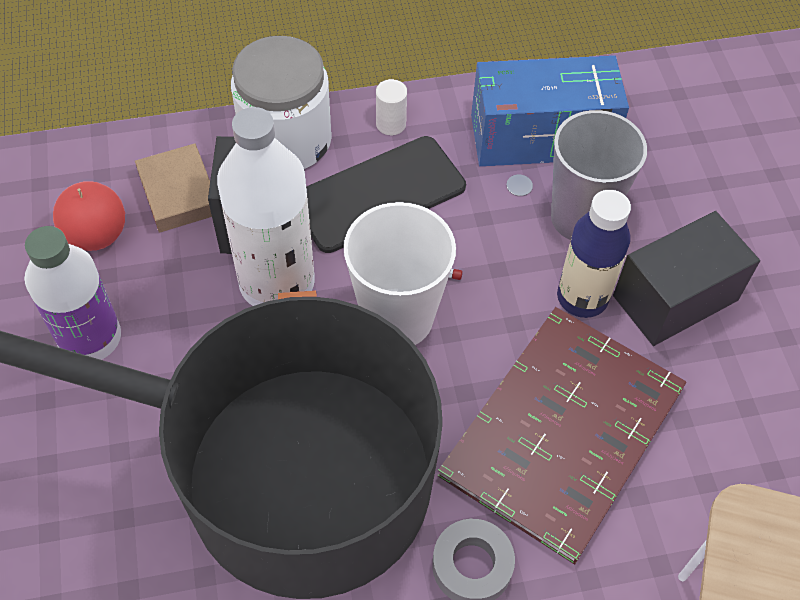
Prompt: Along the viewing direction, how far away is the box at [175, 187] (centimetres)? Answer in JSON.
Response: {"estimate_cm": 97.3}

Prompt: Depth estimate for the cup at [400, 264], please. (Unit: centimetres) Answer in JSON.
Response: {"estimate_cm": 91.4}

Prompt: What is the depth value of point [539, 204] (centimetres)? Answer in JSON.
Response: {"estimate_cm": 99.5}

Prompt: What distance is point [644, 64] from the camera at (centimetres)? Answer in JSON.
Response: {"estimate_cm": 109.1}

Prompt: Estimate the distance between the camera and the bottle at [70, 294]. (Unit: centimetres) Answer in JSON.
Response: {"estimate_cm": 81.5}

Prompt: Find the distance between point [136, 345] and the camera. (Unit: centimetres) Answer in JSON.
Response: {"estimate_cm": 91.0}

